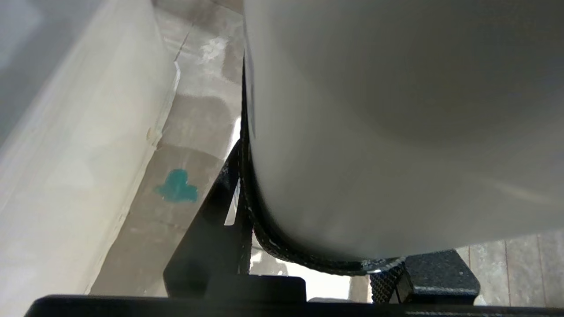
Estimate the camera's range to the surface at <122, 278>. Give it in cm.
About 32.6 centimeters
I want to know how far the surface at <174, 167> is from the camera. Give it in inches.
About 15.3 inches
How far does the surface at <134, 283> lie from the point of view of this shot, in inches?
About 12.9 inches
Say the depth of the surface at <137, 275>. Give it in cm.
About 33.2 centimeters
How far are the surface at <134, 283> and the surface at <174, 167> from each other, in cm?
About 14.8 centimeters
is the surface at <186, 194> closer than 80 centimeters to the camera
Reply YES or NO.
YES
